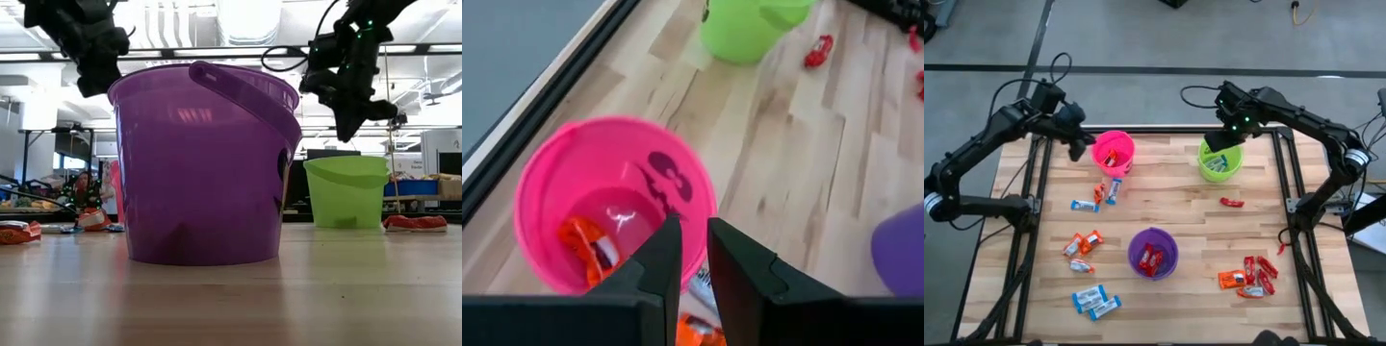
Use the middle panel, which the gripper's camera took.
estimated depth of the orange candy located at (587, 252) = 0.275 metres
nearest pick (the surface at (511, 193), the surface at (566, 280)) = the surface at (566, 280)
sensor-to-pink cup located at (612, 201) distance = 0.332 metres
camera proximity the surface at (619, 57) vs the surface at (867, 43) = the surface at (619, 57)
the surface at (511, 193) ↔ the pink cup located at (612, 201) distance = 0.106 metres
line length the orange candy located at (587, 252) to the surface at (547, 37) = 1.448 metres
